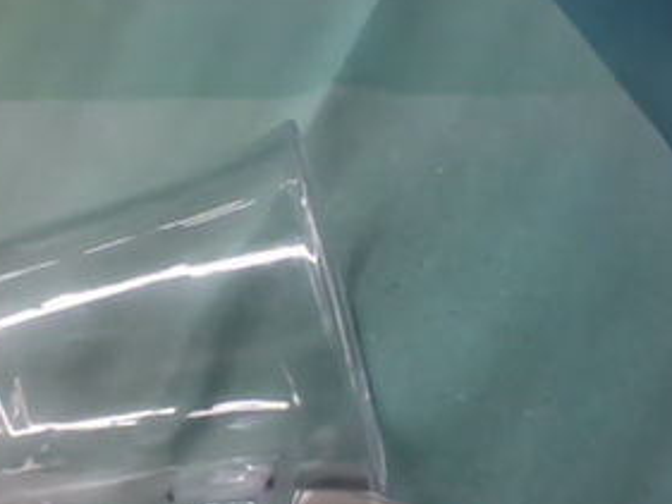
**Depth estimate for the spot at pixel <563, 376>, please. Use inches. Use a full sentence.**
Relative to the camera, the spot at pixel <563, 376> sits at a depth of 11.8 inches.

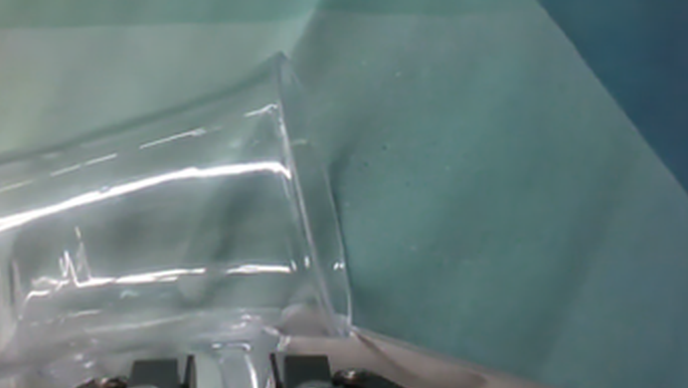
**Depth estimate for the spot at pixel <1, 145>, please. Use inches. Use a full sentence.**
Relative to the camera, the spot at pixel <1, 145> sits at a depth of 13.7 inches.

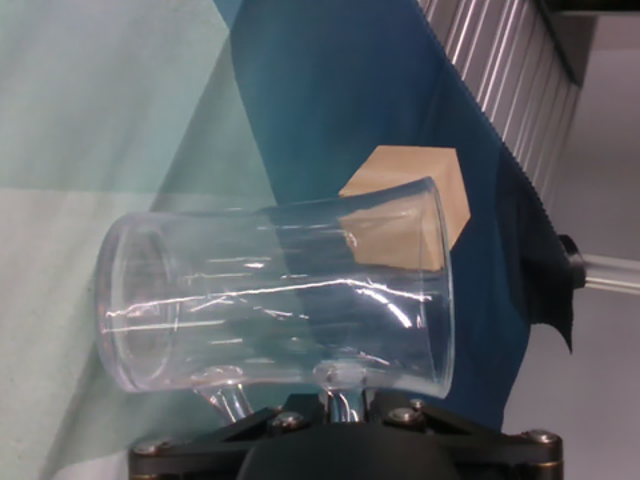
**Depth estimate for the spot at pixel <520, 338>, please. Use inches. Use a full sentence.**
Relative to the camera, the spot at pixel <520, 338> sits at a depth of 28.1 inches.

